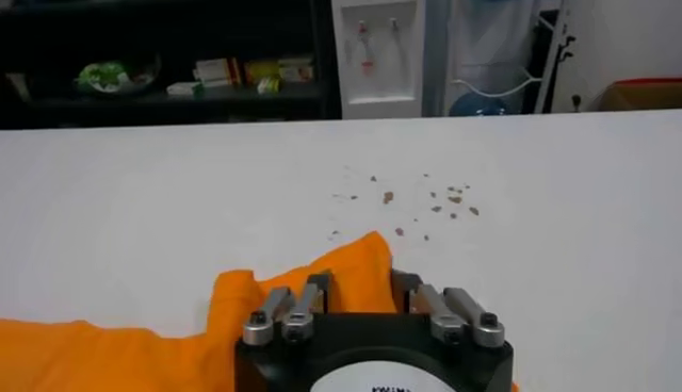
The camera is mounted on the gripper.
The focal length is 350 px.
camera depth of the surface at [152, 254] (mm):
278
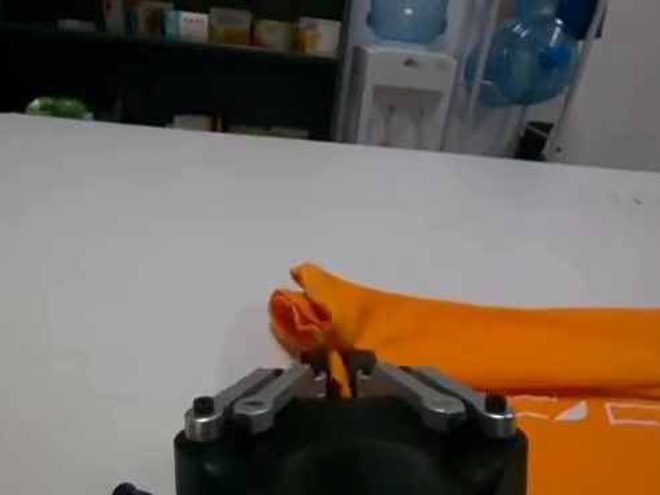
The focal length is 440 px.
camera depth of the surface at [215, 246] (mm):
344
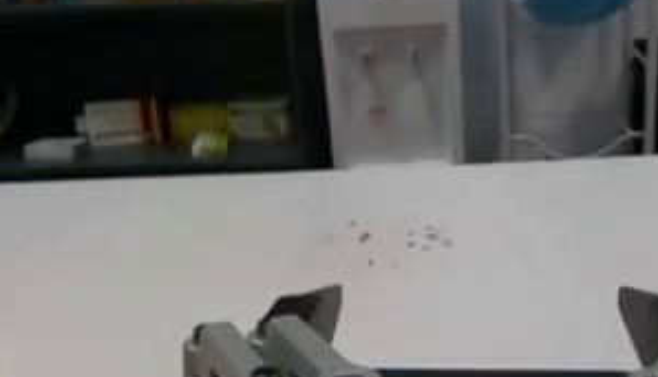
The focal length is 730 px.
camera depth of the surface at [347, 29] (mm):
1542
